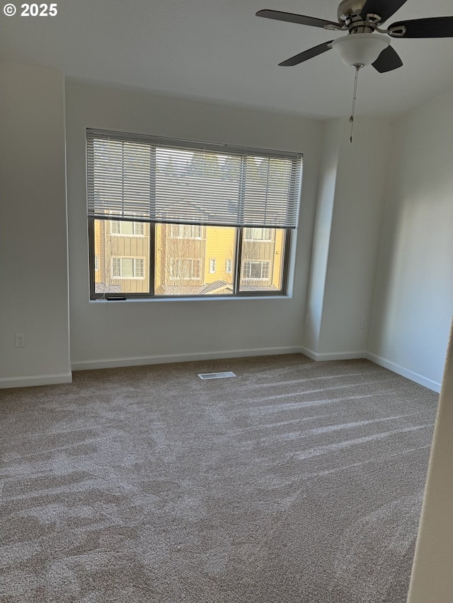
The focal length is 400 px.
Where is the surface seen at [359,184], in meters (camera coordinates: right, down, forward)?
(1.38, -1.22, 4.11)

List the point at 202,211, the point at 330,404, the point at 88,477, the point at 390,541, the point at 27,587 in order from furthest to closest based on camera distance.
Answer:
the point at 202,211 > the point at 330,404 > the point at 88,477 > the point at 390,541 > the point at 27,587

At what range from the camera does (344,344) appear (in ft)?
14.6

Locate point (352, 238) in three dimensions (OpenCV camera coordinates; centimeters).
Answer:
(134, -67, 421)

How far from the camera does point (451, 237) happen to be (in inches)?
137

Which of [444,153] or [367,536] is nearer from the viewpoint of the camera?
[367,536]

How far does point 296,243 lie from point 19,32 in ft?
9.73

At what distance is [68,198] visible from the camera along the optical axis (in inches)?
136

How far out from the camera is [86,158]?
3451mm

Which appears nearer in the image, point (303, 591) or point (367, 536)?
point (303, 591)

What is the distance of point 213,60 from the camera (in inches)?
114

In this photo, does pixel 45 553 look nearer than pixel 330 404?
Yes

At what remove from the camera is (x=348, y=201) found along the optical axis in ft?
13.4

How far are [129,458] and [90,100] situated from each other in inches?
114

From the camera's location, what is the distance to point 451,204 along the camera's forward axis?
136 inches

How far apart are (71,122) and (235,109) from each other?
1.52 meters

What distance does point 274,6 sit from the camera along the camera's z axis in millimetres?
2352

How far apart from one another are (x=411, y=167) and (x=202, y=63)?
2.27 m

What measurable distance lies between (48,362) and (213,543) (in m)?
2.25

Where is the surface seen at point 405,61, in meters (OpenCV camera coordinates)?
(1.35, -1.82, 3.00)

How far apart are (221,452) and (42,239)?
7.11 feet

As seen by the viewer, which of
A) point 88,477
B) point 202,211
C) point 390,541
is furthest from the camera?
point 202,211

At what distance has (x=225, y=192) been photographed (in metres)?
3.99
